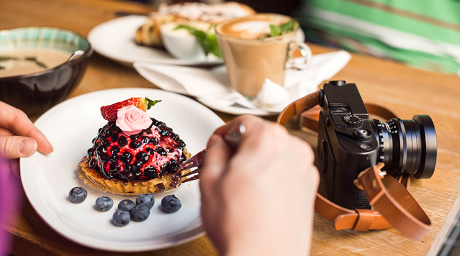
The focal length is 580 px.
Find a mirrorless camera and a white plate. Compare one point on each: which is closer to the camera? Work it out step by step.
Mirrorless camera: at (366, 144), depth ~ 46.4 cm
White plate: at (130, 52), depth ~ 79.6 cm
Comparison: 46.4 < 79.6
Closer: mirrorless camera
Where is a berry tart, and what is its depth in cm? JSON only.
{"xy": [134, 151], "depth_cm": 50.7}
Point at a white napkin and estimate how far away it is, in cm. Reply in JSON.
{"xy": [222, 85], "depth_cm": 70.3}
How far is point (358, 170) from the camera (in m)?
0.464
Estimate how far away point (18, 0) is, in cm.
99.8
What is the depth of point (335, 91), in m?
0.527
